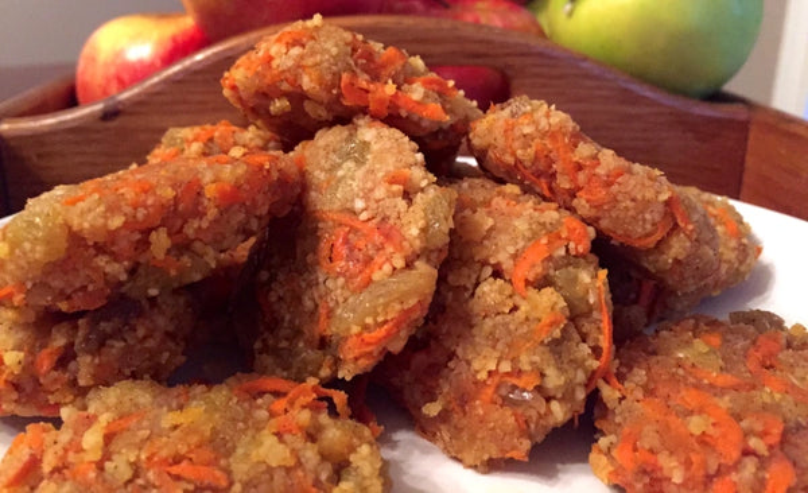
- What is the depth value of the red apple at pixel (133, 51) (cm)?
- 59 centimetres.
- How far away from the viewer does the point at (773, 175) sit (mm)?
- 557 millimetres.
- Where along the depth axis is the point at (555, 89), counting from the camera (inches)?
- 22 inches.
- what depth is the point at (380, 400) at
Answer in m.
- 0.38 metres.
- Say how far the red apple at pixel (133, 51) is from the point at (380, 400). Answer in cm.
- 29 centimetres.
